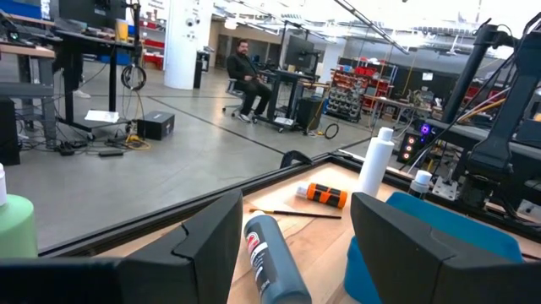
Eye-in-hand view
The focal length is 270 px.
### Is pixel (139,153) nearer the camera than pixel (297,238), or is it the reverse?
Pixel (297,238).

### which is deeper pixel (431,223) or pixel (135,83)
Pixel (135,83).

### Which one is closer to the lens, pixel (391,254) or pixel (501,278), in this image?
Pixel (501,278).

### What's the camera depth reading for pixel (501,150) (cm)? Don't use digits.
Sixty centimetres.

